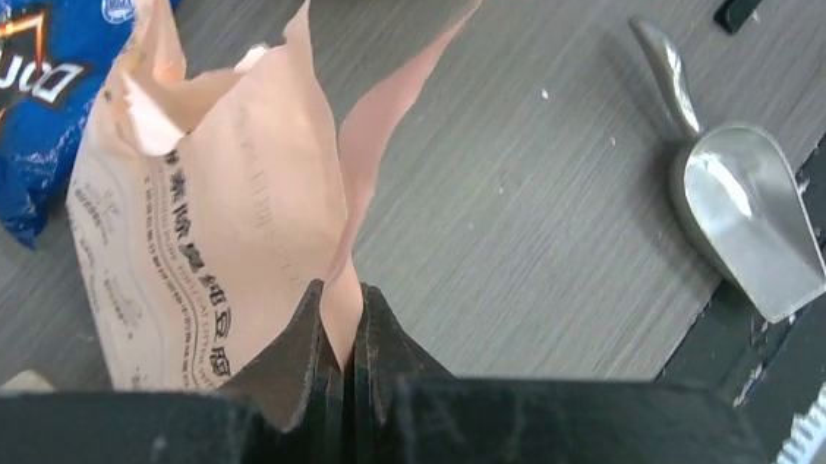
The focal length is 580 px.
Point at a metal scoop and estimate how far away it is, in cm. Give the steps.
Location: (733, 186)
Endpoints: (672, 183), (775, 141)
Apparent size = √((775 - 672)² + (183 - 141)²) = 111 px
True size ≈ 7.7 cm
Depth = focal length × true size / apparent size = 580 × 7.7 / 111 = 40.2 cm
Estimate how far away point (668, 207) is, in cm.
42.7
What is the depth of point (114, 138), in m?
0.202
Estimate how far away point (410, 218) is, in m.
0.410
